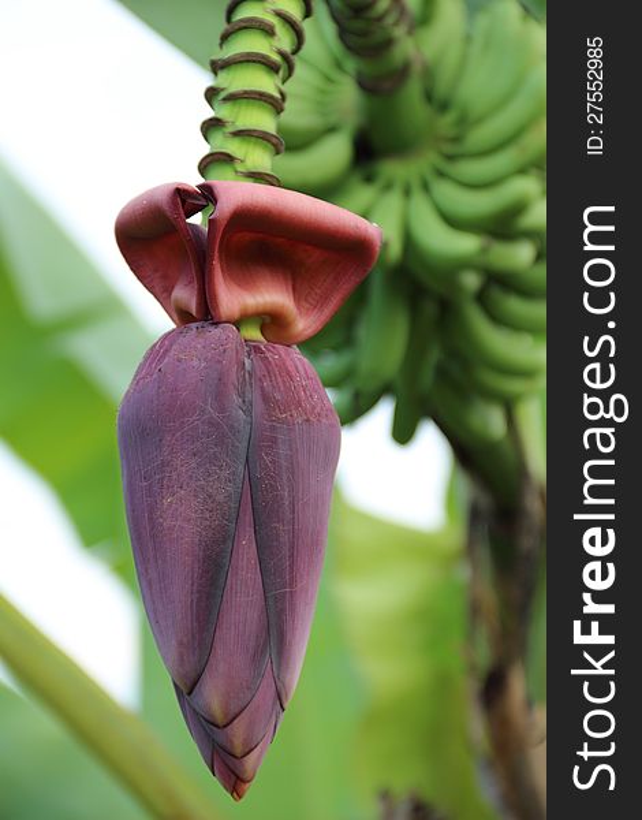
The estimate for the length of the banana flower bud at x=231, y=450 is twenty-seven centimetres.
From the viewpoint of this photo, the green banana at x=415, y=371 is one hundred forty-nine centimetres away.
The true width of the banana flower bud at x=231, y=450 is ten centimetres.
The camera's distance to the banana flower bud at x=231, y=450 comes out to ninety-one centimetres.
